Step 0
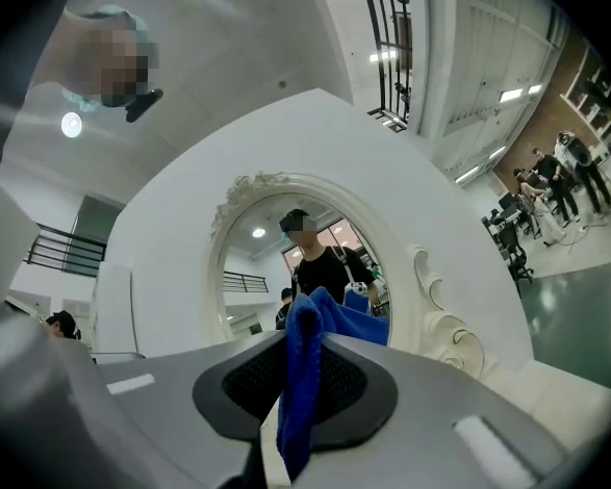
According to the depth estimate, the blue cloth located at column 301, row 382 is 7.4 centimetres from the camera.
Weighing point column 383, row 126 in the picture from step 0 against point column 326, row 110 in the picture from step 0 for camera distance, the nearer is point column 383, row 126 in the picture from step 0.
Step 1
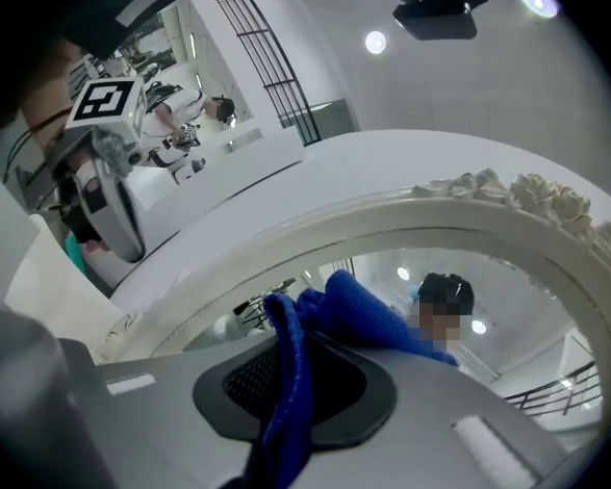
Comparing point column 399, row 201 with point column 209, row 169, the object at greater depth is point column 209, row 169.
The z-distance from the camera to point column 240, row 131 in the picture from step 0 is 69.2 centimetres.
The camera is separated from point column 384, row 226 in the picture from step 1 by 17.1 centimetres.
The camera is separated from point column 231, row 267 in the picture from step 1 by 18.7 centimetres.
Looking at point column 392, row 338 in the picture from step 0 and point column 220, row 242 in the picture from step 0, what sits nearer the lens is point column 392, row 338 in the picture from step 0.
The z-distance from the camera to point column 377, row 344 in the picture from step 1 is 7.9 centimetres.
